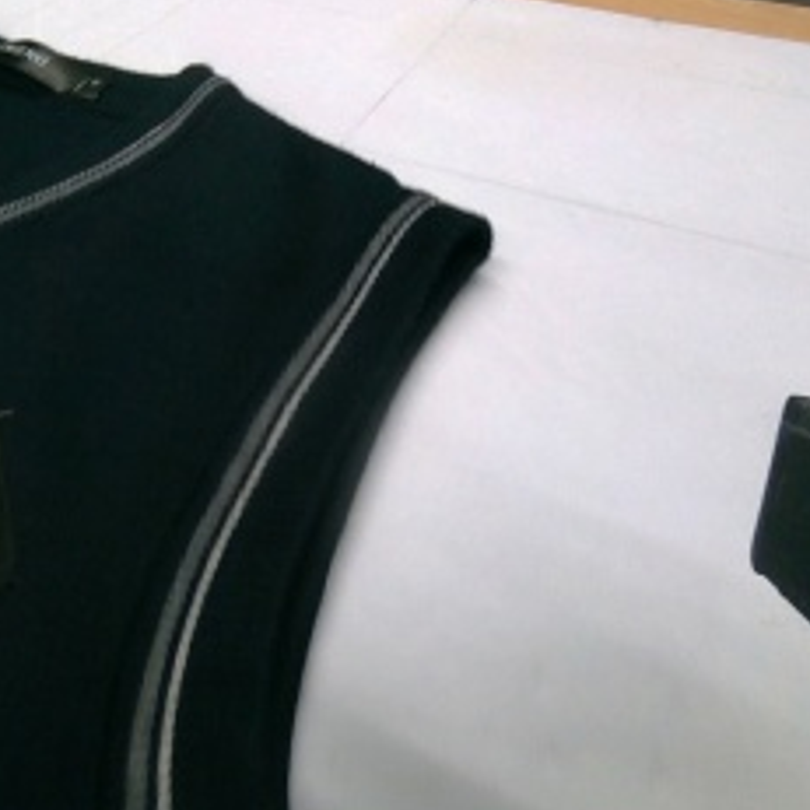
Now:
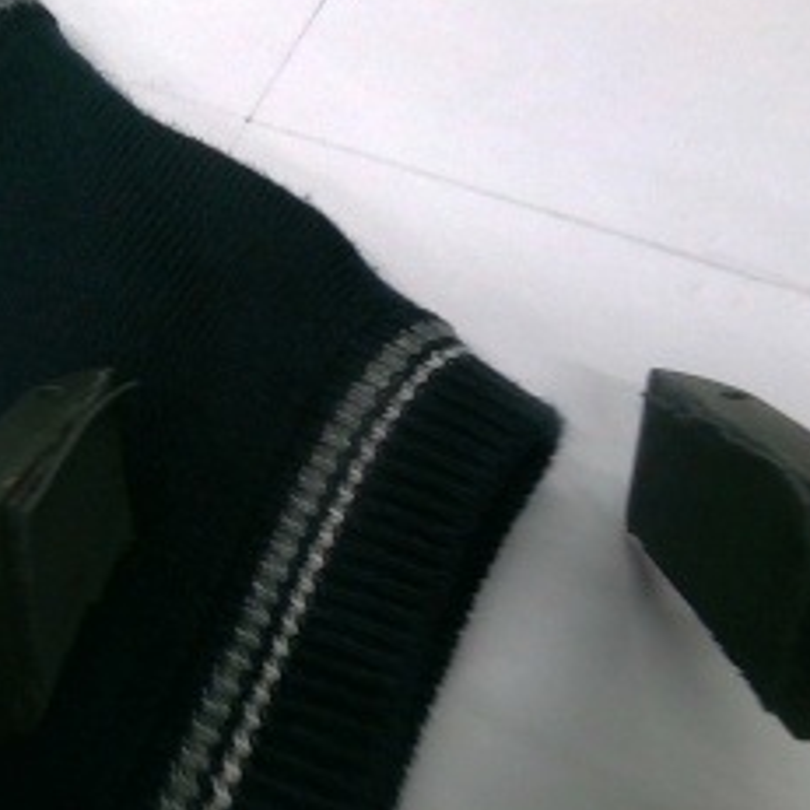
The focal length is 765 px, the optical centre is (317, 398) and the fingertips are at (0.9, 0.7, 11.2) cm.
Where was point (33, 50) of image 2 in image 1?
[234, 102]
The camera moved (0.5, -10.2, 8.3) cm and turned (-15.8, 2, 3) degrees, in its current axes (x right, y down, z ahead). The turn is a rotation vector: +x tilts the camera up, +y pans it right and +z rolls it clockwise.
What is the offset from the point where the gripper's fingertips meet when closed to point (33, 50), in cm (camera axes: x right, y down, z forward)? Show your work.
Same point in image 1: (234, 102)
Lens distortion: small
Without the rotation = (234, 102) rotated by (15.8, -2, -3) degrees = (166, -173)
Disparity in y = -173 - 50 = -223 px
Pixels from centre = -173 - 398 = -571 px
Depth = (focal length * move down - pixels from centre * move ahead) / disparity = (765 * (-10.2) - (-571) * 8.3) / (-223) = (-7803 - (-4739.3)) / (-223) = -3063.7 / (-223) = 13.7 cm
Right of the camera = (x - centre x) * depth / focal length = (33 - 317) * 13.7 / 765 = -5.1 cm
Down from the camera = (y - centre y) * depth / focal length = (50 - 398) * 13.7 / 765 = -6.2 cm
Offset = (right, down, depth) - fingertips = (-5.1, -6.2, 13.7) - (0.9, 0.7, 11.2) = (-6.0, -6.9, 2.5) cm
Between the fingers? no
